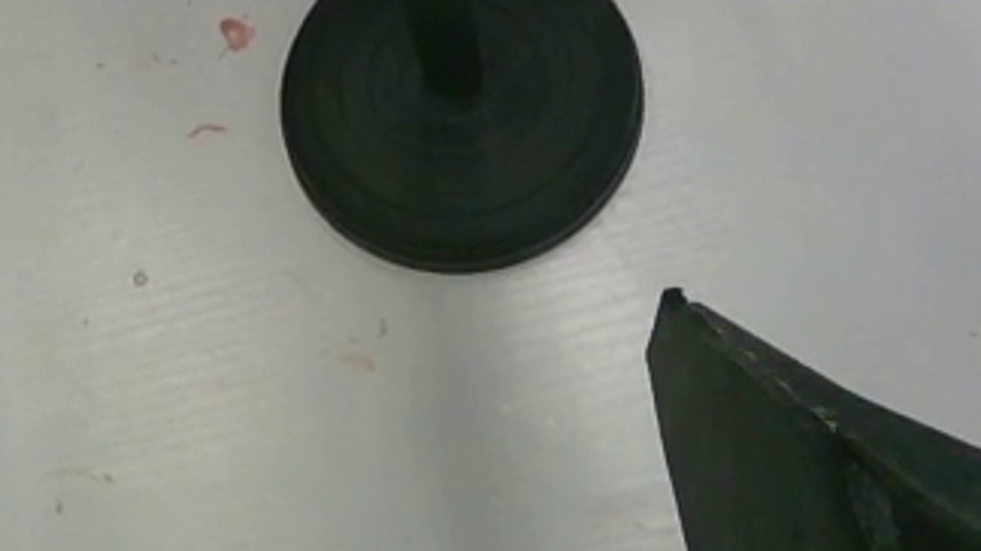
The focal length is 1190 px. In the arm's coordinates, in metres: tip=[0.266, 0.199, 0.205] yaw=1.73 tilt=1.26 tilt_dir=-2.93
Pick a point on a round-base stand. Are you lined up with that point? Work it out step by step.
Round-base stand: pixel (449, 186)
Spot straight below the gripper: (442, 514)
Error right in the picture: about 0.007 m
Error up in the picture: about 0.091 m
Picture right, in the arm's axes = (cos(yaw), sin(yaw)) = (cos(1.73), sin(1.73)) = (-0.159, 0.987)
Picture up, in the arm's axes = (-sin(yaw), cos(yaw)) = (-0.987, -0.159)
Move = error right * picture right + error up * picture up = 0.007 * (-0.159, 0.987) + 0.091 * (-0.987, -0.159) = (-0.091, -0.008) m
New position = tip + move = (0.266, 0.199) + (-0.091, -0.008) = (0.175, 0.191) m
Length of the move = sqrt((-0.091)^2 + (-0.008)^2) = 0.091 m
Lined up (within 0.02 m)? 0.091 >= 0.02, so no
